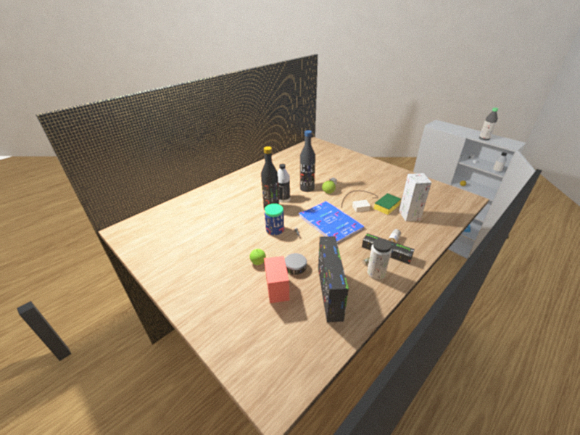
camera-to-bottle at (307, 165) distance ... 1.48 m.
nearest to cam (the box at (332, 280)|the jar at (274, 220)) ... The box.
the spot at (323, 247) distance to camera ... 1.02 m.
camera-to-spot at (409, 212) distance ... 1.34 m.
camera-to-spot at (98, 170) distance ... 1.25 m.
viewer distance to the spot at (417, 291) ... 2.15 m.
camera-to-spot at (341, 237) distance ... 1.27 m.
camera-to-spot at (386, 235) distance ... 1.30 m.
